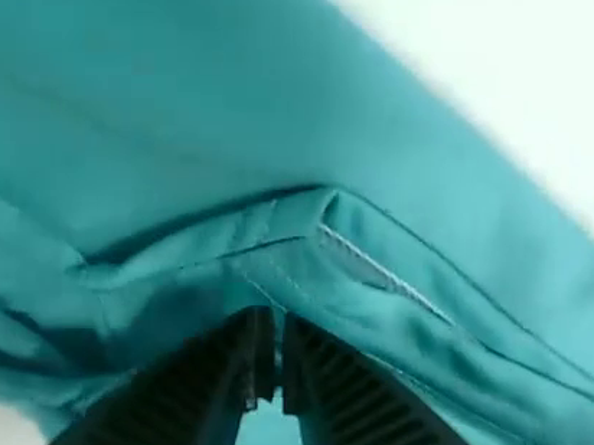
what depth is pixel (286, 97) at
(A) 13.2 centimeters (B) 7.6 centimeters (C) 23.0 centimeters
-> A
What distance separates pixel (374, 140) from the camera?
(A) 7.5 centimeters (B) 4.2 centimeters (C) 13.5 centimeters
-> C
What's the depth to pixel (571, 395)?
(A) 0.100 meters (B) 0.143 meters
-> B
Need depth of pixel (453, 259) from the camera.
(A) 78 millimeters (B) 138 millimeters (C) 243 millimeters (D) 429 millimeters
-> B
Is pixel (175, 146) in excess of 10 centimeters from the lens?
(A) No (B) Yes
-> B
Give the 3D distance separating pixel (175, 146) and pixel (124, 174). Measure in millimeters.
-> 12 millimeters.
